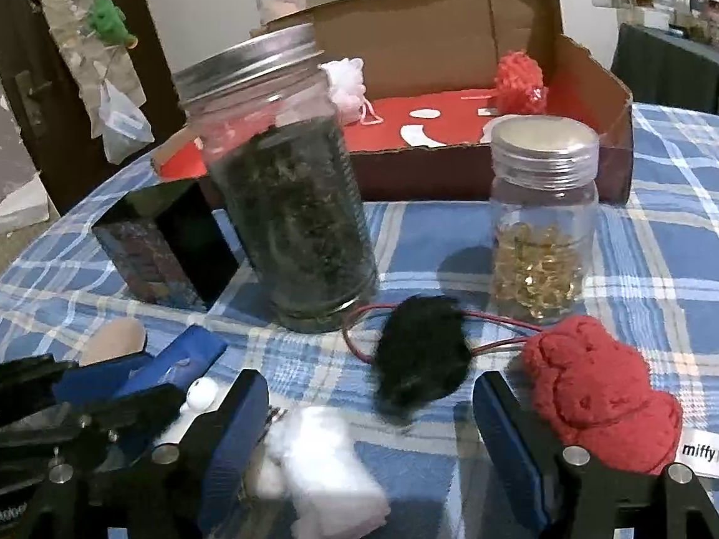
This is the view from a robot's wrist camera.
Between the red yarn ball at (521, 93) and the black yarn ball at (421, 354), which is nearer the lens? That would be the black yarn ball.
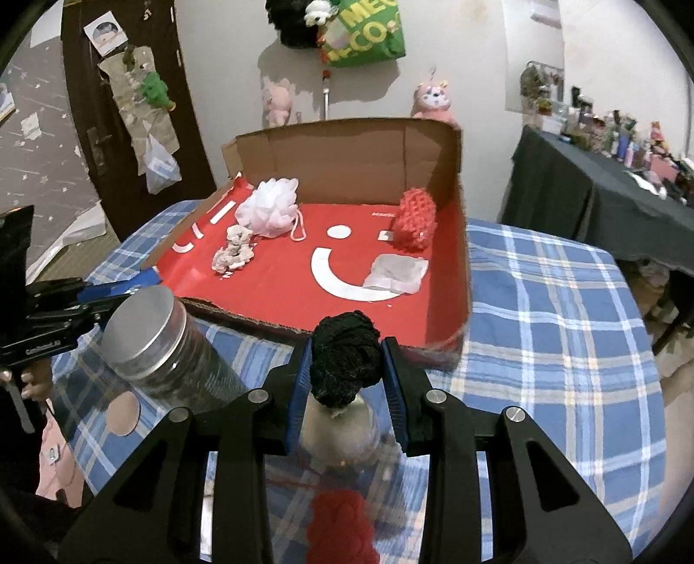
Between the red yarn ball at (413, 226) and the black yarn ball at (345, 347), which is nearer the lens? That would be the black yarn ball.
